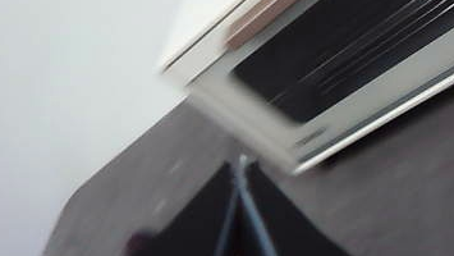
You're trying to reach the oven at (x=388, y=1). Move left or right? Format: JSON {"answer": "right"}
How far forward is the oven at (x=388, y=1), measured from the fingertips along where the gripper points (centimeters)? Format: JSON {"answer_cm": 30.8}
